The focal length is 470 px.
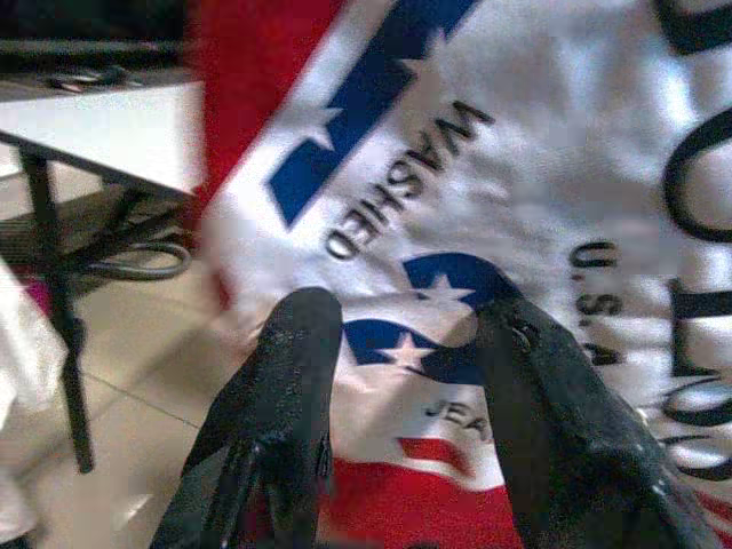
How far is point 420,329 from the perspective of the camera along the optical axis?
0.12 m

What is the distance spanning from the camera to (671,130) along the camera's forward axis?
0.246ft

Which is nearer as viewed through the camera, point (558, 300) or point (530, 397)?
point (530, 397)

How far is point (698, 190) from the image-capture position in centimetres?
7.8

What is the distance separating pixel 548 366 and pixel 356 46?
0.233 ft

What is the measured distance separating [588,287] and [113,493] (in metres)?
0.99

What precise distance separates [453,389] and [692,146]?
0.08m

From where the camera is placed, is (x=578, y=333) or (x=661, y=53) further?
(x=578, y=333)

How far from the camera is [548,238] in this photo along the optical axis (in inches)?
3.73

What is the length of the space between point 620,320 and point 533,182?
0.119 feet

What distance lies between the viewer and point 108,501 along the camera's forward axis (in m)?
0.84

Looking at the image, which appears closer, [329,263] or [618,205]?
[618,205]

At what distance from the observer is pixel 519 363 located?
0.07 metres

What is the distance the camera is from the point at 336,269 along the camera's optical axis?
11.8 cm

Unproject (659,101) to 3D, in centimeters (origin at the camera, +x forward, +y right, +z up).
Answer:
(7.4, 4.7, 2.8)

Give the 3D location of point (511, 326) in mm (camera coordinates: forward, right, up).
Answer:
(81, 25, -9)

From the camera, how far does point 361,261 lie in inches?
4.53

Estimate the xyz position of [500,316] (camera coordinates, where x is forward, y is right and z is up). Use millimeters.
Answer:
(86, 24, -7)

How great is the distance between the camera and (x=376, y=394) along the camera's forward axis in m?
0.13

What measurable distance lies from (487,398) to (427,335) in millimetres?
28
